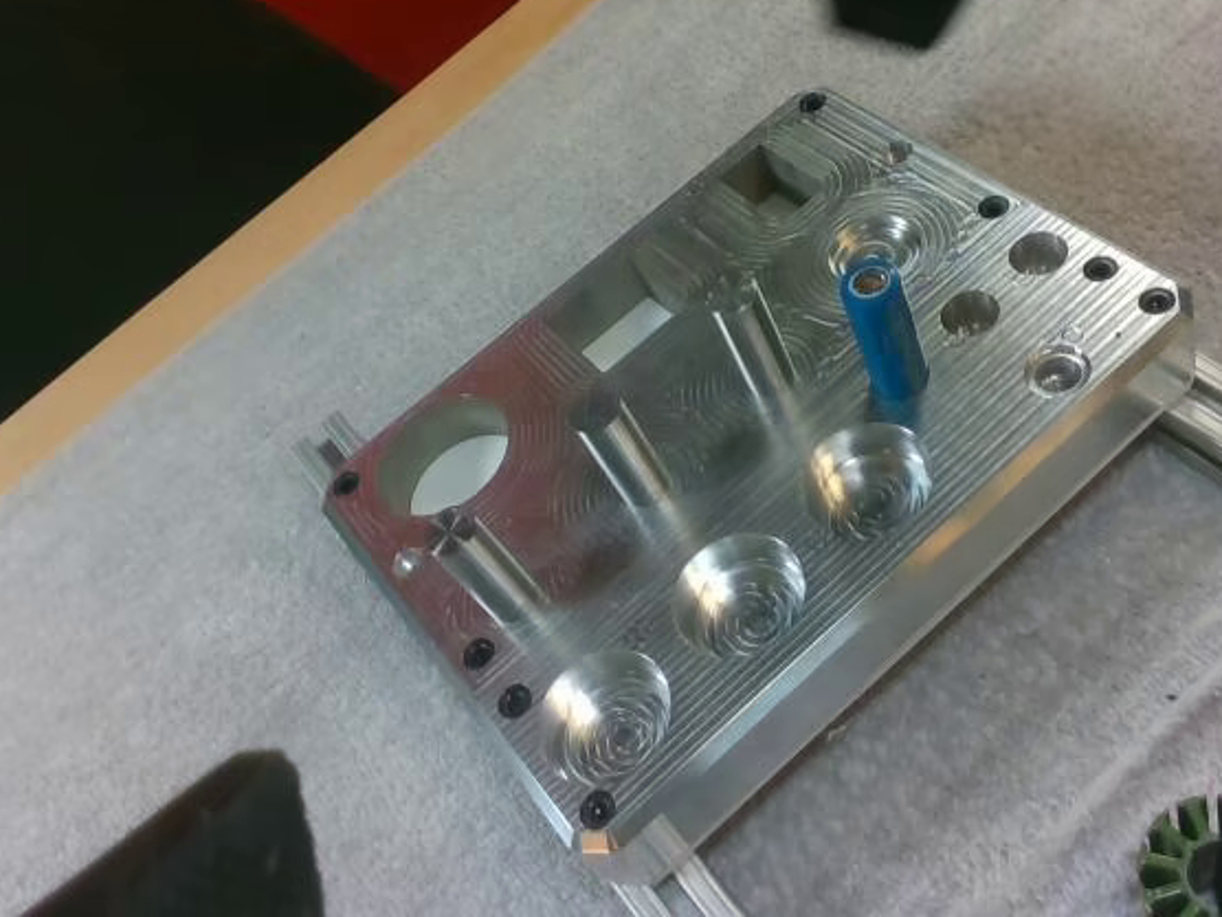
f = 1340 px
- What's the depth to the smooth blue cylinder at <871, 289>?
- 0.392 m
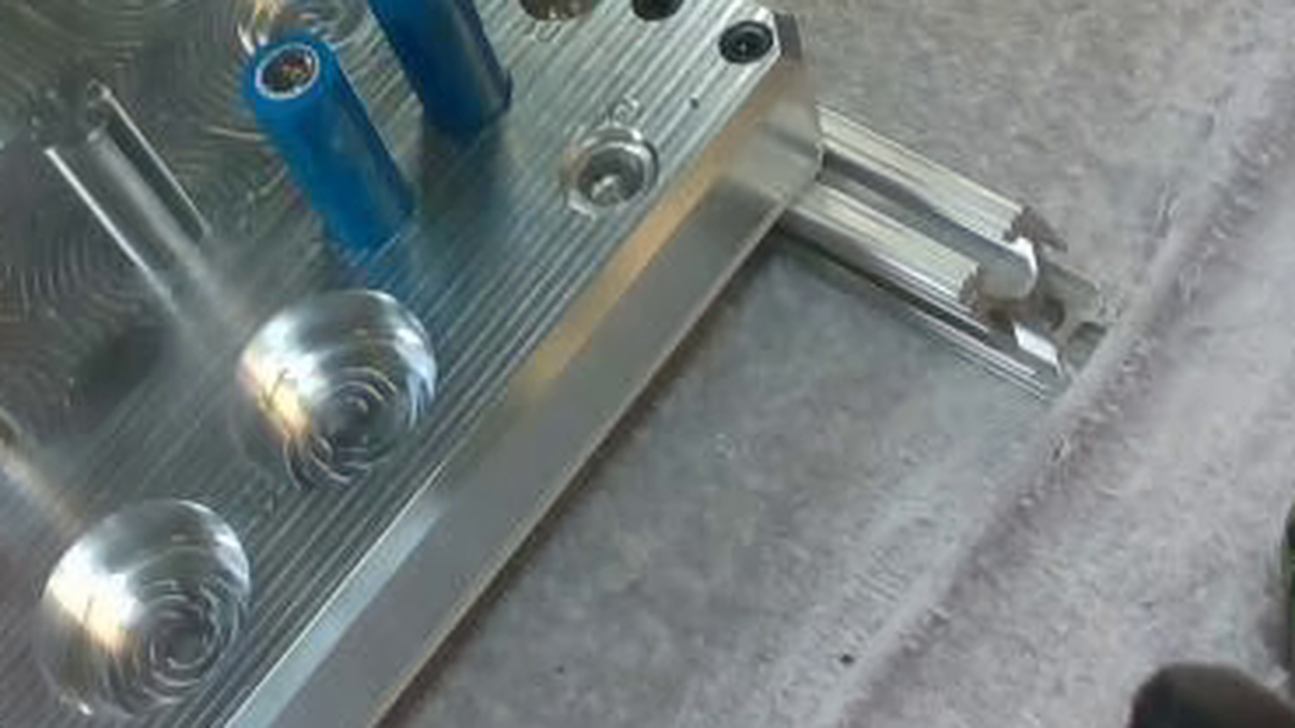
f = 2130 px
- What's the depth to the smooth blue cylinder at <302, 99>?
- 0.374 m
